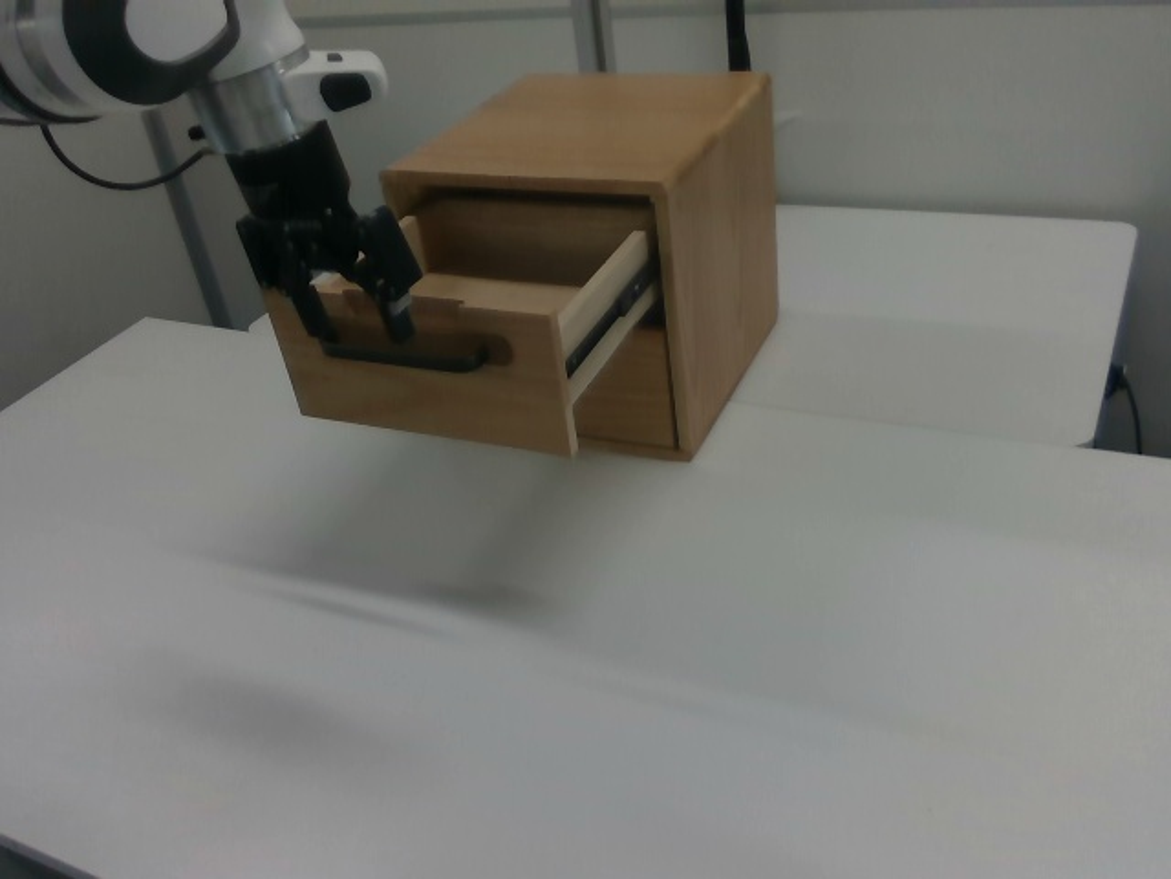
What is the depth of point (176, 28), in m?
0.644
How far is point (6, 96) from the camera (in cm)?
67.6
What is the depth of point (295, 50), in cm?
73.3
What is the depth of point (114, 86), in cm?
63.6
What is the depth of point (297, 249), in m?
0.816
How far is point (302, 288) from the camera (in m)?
0.871
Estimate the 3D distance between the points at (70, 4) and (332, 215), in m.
0.219
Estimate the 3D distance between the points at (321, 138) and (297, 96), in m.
0.039
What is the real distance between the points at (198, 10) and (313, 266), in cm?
21.6
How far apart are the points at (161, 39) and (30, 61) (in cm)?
7.8
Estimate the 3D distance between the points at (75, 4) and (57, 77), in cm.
4.8
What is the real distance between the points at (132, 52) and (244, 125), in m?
0.109
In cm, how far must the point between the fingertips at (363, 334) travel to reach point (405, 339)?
4.9
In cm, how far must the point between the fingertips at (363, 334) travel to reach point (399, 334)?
5.0
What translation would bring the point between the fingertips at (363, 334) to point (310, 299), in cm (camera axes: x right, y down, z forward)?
-4.4, -2.8, 0.9
